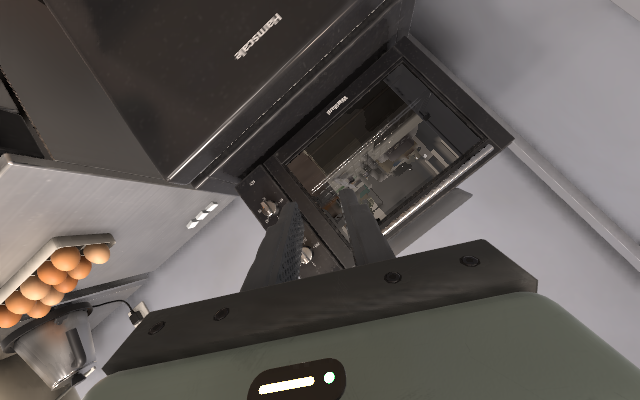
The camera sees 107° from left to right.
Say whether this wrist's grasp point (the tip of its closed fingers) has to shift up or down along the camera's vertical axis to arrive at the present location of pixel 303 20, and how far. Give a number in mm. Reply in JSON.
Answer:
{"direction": "up", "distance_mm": 268}

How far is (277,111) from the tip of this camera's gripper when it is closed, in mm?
290

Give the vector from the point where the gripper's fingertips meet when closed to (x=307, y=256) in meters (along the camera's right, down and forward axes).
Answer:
(-0.023, 0.094, 0.244)

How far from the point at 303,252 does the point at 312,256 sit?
1.9 cm

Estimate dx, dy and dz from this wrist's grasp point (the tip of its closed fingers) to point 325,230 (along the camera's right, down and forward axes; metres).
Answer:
(0.009, 0.049, 0.255)

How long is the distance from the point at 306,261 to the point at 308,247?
0.091 ft

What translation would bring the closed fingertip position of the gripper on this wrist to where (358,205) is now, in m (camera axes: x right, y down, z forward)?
(0.022, -0.004, -0.043)

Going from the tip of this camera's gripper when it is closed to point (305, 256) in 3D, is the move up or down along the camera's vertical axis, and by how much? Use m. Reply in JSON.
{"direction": "down", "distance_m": 0.095}

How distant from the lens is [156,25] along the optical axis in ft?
1.31

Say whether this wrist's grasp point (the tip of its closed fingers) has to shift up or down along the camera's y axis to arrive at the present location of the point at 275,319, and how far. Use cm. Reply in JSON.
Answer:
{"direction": "down", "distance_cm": 2.4}

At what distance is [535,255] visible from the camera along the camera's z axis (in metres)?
0.68

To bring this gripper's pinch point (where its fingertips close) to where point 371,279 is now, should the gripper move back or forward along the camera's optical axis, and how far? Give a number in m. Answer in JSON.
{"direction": "back", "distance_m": 0.119}

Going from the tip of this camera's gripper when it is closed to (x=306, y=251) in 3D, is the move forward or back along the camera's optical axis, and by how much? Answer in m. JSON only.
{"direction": "forward", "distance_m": 0.248}

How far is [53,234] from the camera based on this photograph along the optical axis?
0.47 meters

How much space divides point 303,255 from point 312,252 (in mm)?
20

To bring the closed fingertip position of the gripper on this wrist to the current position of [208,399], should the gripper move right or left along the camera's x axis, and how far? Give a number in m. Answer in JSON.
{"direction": "left", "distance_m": 0.023}

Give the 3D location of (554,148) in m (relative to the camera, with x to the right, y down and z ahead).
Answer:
(0.569, -0.125, 0.578)

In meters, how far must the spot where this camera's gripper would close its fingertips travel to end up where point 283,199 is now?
0.29

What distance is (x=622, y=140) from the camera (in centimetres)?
44.2

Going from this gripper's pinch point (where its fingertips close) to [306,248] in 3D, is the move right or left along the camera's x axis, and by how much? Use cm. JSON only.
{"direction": "left", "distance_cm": 2.5}
